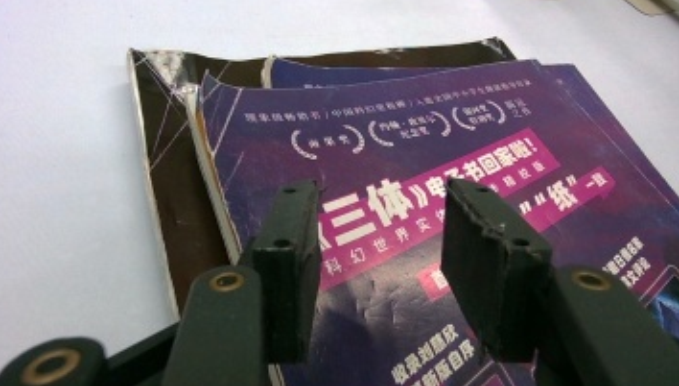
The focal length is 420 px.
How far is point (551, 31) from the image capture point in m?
0.291

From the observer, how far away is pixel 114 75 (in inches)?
7.03

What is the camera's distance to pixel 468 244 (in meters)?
0.085

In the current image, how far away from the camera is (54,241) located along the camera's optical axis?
136 millimetres

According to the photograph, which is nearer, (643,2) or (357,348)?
(357,348)

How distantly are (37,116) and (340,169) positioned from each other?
0.117 metres

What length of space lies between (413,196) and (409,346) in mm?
54

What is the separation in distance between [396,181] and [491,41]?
0.150 m

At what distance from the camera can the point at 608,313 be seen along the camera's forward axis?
0.059 metres

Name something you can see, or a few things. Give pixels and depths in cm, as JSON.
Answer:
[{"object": "top purple magazine", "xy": [422, 231], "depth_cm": 14.7}]

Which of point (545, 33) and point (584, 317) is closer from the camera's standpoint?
point (584, 317)

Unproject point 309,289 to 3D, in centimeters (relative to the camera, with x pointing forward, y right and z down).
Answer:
(8.1, -0.6, 1.8)

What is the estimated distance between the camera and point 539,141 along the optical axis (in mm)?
188

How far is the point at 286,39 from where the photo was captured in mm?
217

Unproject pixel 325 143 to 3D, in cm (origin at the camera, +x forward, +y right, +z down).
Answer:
(15.8, -0.5, -1.9)

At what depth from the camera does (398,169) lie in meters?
0.160

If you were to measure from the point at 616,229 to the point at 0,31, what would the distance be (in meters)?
0.271

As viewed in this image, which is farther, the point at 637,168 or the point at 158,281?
the point at 637,168
